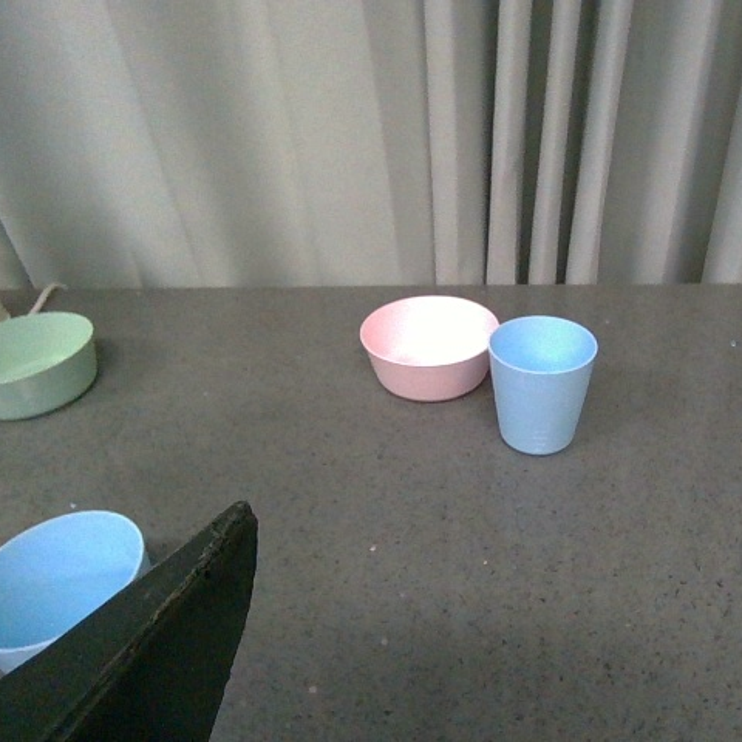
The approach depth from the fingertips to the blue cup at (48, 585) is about 144 millimetres.
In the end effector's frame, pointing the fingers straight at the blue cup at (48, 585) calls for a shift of 221 millimetres left and 182 millimetres down.
